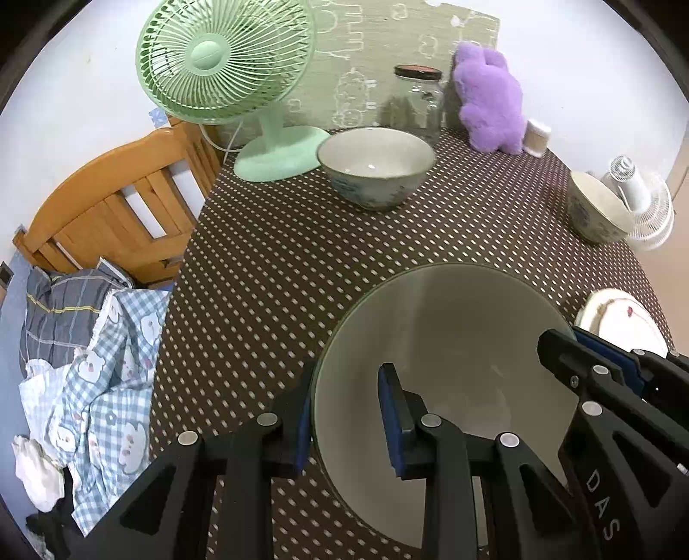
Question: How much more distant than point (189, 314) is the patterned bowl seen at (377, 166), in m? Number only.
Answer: 0.055

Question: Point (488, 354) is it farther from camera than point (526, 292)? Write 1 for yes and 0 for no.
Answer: 1

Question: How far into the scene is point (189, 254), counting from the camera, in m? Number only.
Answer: 0.279

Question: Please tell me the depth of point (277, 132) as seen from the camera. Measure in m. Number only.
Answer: 0.339

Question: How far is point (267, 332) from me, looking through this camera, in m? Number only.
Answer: 0.220

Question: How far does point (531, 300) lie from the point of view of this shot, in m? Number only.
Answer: 0.107

